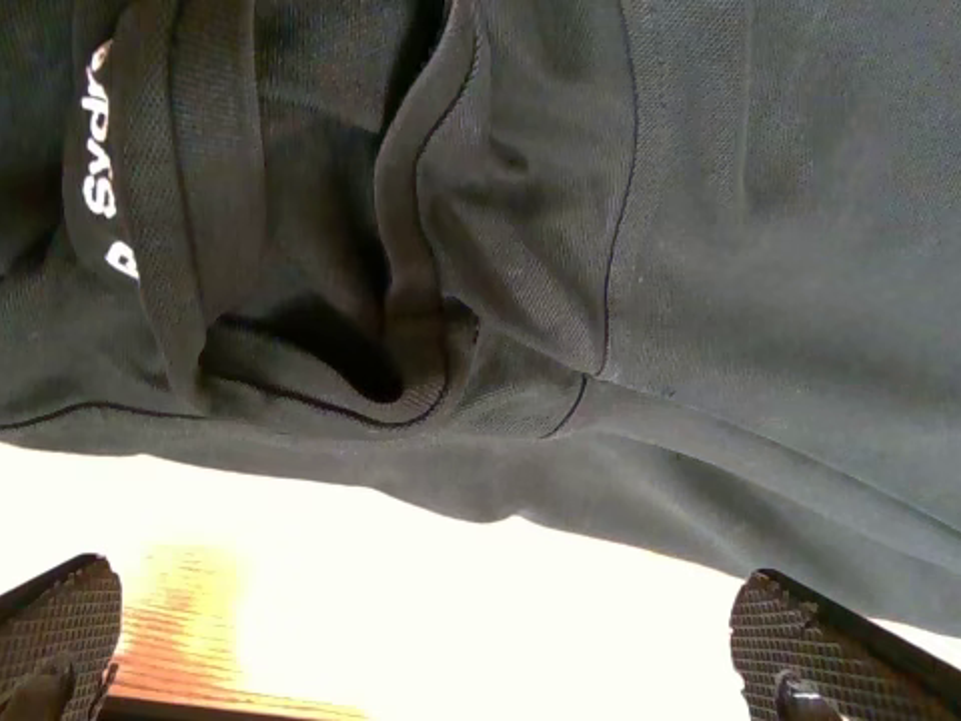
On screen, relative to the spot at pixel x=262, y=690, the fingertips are higher.
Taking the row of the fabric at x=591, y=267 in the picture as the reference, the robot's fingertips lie below it.
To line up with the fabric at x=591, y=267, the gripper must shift right.
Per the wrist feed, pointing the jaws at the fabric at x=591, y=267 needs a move up.
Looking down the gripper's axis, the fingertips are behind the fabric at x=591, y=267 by 120 millimetres.
